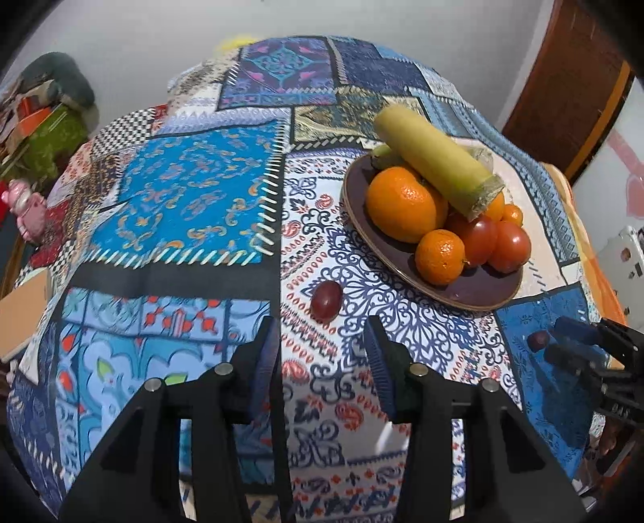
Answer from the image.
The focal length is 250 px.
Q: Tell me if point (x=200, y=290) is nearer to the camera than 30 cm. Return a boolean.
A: True
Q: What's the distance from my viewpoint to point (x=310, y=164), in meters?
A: Maybe 0.227 m.
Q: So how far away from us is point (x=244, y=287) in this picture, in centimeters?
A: Close to 15.8 cm.
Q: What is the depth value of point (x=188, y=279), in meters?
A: Close to 0.155 m.
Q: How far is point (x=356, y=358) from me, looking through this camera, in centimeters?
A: Roughly 13.7 cm.
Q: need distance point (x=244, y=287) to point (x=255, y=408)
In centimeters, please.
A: 10.0 cm
